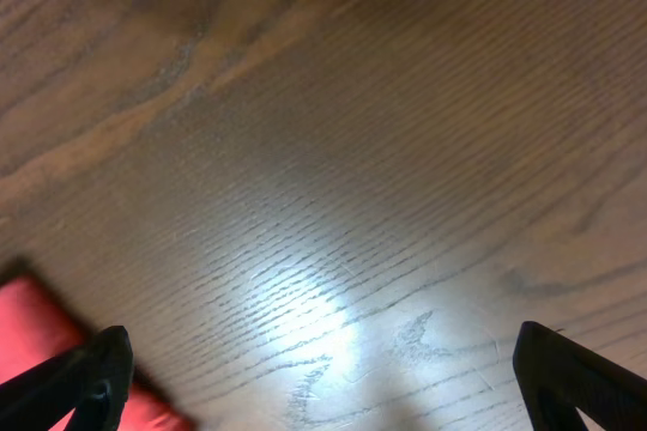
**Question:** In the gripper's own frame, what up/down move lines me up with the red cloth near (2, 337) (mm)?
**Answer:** Shift 101 mm down.

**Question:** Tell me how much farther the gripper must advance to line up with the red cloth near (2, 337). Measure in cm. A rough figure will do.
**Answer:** Around 12 cm forward.

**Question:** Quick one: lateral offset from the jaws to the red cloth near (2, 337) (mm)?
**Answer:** Roughly 202 mm to the left.

